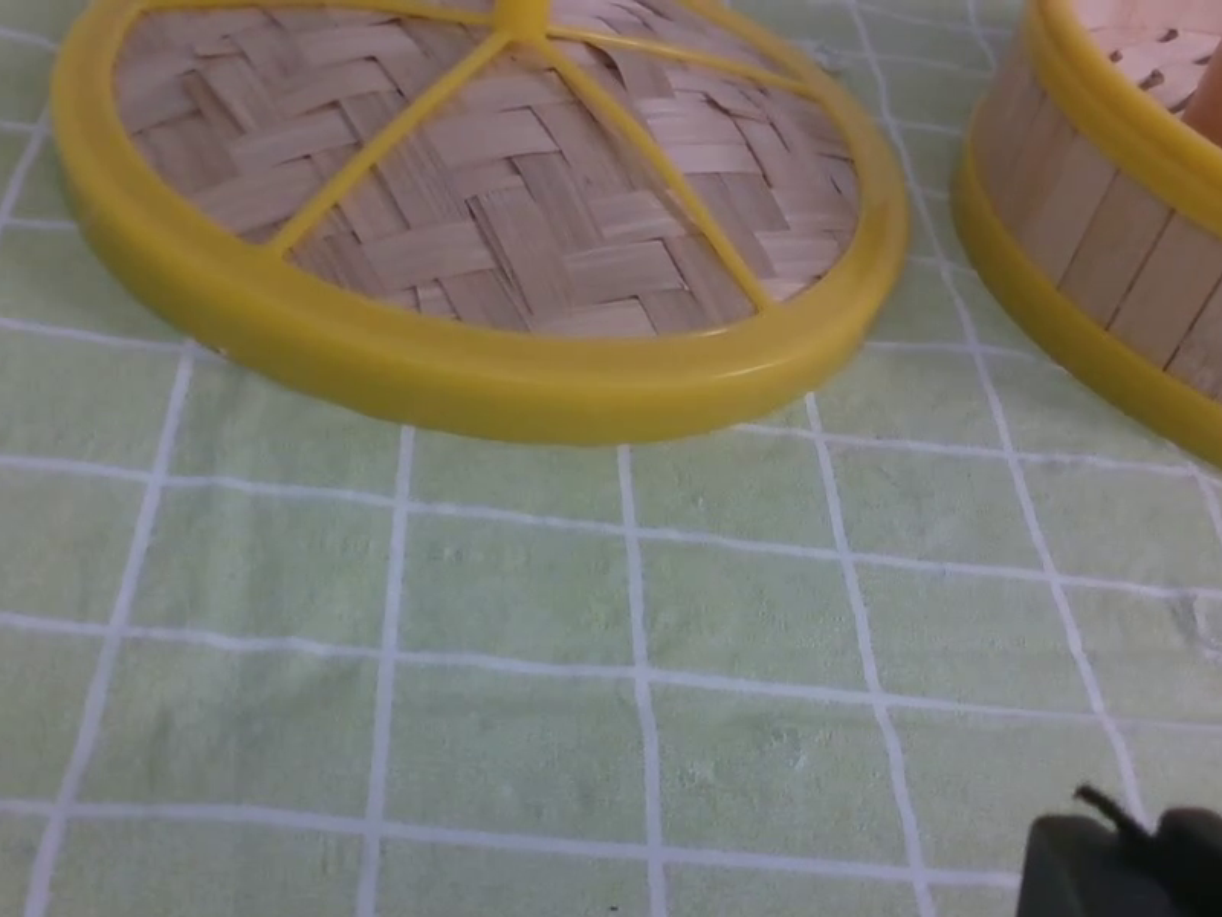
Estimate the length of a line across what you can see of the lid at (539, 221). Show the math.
Physical span: about 20.3 cm
Edge pixels: (83, 221), (906, 221)
Span in pixels = 906 - 83 = 823 px
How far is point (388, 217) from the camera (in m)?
0.296
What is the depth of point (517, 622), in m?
0.259
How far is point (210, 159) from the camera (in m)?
0.301
